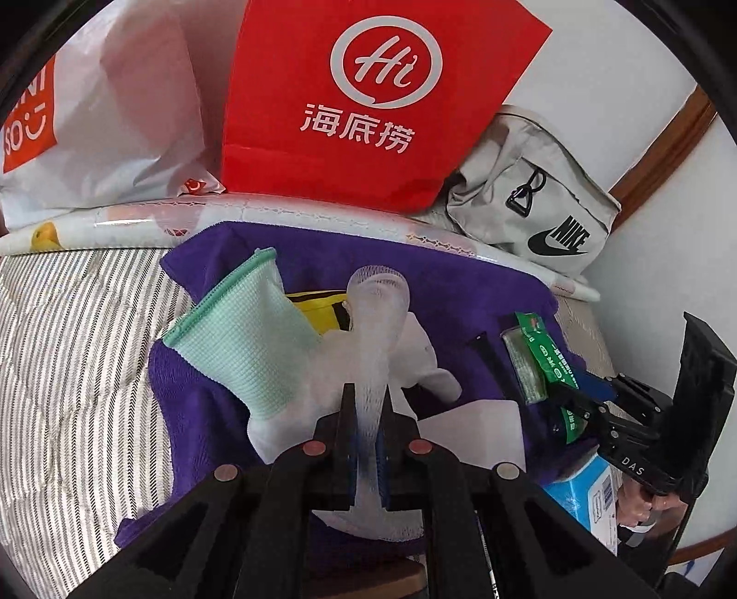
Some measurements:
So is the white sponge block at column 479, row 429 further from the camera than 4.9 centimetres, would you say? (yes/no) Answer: yes
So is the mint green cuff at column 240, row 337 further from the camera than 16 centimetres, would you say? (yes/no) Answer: no
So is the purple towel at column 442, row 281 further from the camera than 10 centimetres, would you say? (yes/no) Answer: yes
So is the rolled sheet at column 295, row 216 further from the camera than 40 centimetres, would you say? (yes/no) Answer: no
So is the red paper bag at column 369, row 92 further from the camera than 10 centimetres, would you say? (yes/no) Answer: yes
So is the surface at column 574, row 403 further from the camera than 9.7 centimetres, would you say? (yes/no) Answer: yes
